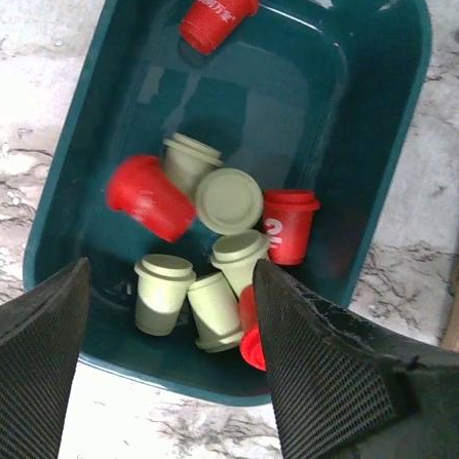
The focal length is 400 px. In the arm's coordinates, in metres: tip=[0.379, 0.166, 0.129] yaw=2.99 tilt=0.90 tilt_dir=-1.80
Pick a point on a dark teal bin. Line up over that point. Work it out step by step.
Dark teal bin: pixel (304, 99)
Spot straight below the gripper: (154, 256)
Offset right in the image ≈ 0.099 m
Offset up in the image ≈ 0.102 m
Image right, in the arm's axes = (cos(yaw), sin(yaw)) = (cos(2.99), sin(2.99)) = (-0.989, 0.151)
Image up, in the arm's axes = (-sin(yaw), cos(yaw)) = (-0.151, -0.989)
Move = offset right · image right + offset up · image up = 0.099 · (-0.989, 0.151) + 0.102 · (-0.151, -0.989) = (-0.113, -0.086) m
New position = tip + move = (0.379, 0.166) + (-0.113, -0.086) = (0.266, 0.080) m
Distance to move = √((-0.113)² + (-0.086)²) = 0.142 m
Lined up already (within 0.02 m)? 0.142 ≥ 0.02, so no
